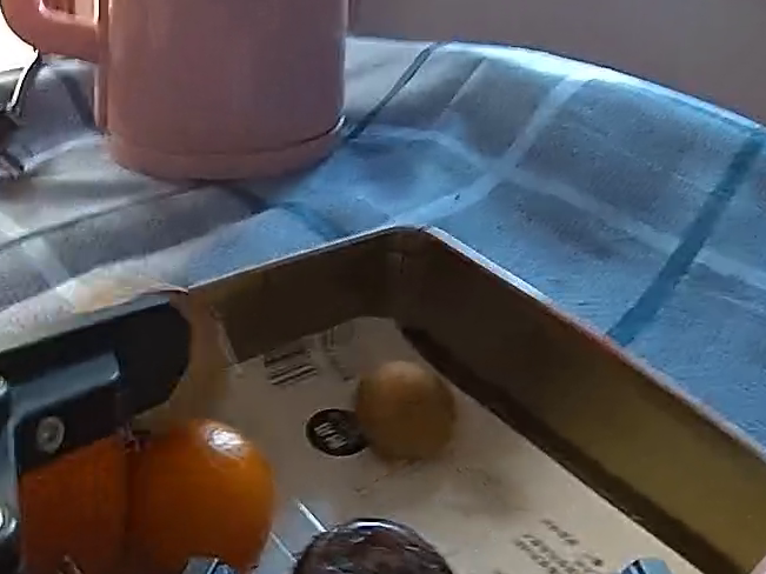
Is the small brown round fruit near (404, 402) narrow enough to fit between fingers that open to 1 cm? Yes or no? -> No.
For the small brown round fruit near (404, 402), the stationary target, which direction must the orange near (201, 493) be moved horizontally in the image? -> Right.
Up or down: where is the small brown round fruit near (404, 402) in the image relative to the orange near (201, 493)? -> Up.
